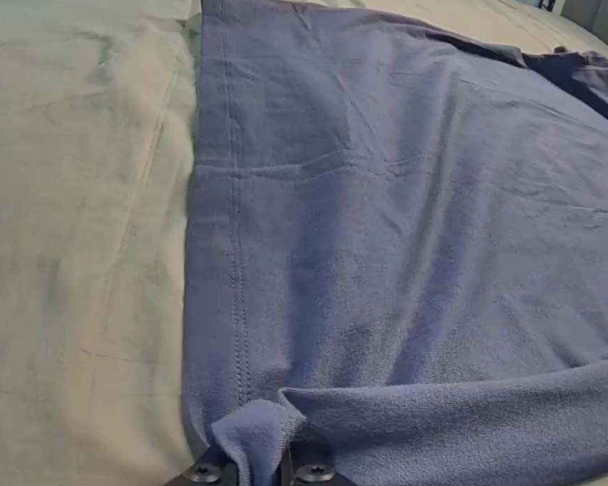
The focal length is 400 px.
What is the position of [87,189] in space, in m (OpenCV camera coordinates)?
(-0.098, -0.026, 0.165)

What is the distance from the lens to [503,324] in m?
0.151

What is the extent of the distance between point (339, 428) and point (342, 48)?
29.7 cm

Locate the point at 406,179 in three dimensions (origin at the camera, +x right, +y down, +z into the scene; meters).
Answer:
(0.052, -0.032, 0.198)

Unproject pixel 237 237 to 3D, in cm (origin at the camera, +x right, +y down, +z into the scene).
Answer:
(-2.6, -0.2, 15.7)

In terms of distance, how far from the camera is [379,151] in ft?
0.695

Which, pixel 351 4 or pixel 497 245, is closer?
pixel 497 245

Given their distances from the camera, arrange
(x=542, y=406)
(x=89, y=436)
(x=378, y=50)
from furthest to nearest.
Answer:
1. (x=378, y=50)
2. (x=542, y=406)
3. (x=89, y=436)

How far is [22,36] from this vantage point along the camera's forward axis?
0.970 ft

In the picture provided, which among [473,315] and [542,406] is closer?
[542,406]

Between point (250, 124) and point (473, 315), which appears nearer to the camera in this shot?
point (473, 315)

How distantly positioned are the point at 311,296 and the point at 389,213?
0.196 ft

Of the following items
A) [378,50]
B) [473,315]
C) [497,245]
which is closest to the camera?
[473,315]

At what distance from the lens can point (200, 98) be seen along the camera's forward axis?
0.731 feet

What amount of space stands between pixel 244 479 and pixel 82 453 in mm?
55

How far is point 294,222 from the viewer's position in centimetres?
16.6

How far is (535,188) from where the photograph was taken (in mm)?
224

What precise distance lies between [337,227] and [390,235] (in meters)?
0.023

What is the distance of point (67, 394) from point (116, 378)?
0.017 metres

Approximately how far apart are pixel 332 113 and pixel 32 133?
175 mm

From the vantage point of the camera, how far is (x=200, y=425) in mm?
110

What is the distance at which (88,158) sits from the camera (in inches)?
7.08

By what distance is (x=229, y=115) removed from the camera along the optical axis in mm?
212
